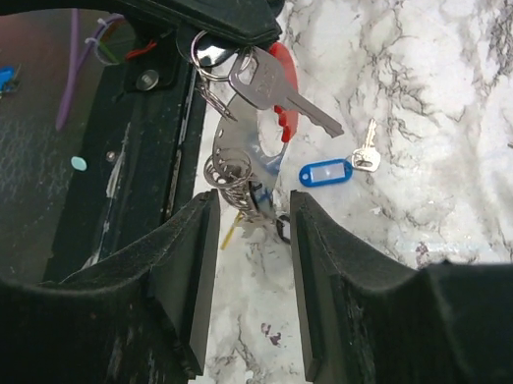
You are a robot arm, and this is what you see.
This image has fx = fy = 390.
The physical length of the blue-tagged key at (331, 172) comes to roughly 49 mm.
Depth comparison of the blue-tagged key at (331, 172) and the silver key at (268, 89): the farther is the blue-tagged key.
